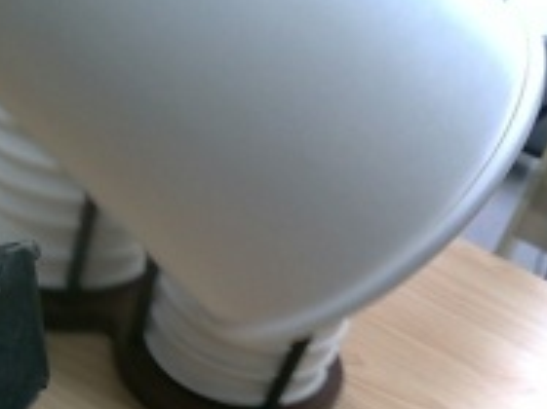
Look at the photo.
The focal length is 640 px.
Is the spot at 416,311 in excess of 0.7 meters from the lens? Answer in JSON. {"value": false}
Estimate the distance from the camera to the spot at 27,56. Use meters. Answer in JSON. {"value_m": 0.081}
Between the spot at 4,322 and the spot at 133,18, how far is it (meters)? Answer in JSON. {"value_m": 0.044}
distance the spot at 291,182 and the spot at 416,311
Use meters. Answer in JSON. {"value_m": 0.336}
